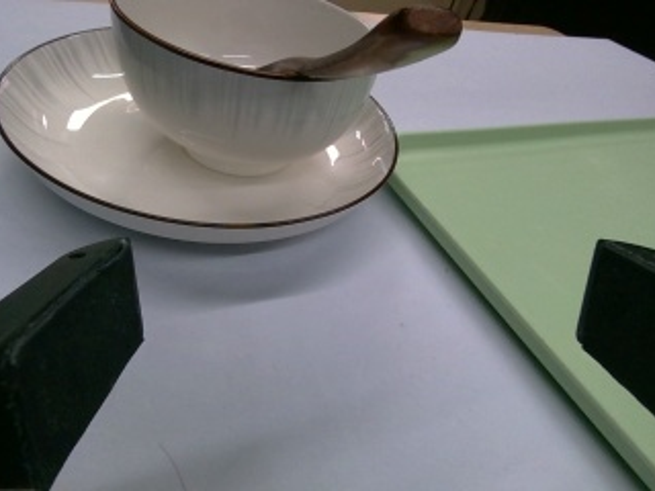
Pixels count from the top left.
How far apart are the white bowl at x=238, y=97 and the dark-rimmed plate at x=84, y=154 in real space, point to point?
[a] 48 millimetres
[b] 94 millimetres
b
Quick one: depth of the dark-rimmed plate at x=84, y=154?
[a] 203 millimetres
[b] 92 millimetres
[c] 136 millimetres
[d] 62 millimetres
a
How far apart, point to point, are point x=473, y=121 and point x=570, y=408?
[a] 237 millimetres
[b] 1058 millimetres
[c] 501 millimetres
a
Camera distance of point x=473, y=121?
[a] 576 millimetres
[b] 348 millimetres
b
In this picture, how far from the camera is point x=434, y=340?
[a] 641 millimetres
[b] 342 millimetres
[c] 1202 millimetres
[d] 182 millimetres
d
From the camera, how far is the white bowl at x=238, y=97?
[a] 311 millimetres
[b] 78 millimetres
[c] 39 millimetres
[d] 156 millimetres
d
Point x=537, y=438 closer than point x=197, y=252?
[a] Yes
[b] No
a
